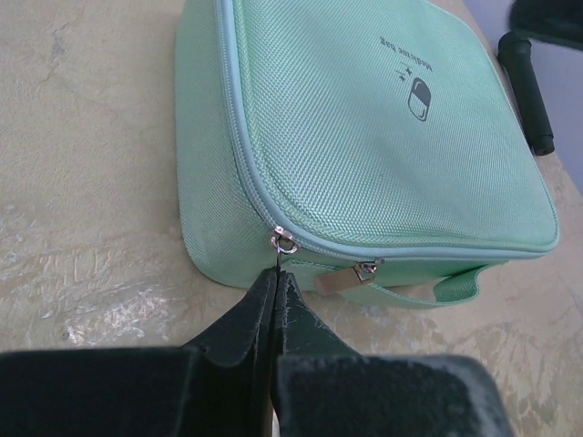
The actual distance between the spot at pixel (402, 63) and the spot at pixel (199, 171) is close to 146 millimetres.
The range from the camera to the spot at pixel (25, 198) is 171 millimetres.
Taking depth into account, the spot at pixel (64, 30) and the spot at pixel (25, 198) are 114 millimetres apart.
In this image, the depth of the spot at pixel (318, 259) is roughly 154 millimetres.
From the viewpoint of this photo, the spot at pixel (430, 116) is 216 millimetres away.
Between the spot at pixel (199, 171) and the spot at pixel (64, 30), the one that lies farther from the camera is the spot at pixel (64, 30).
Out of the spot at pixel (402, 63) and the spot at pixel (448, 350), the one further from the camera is the spot at pixel (448, 350).
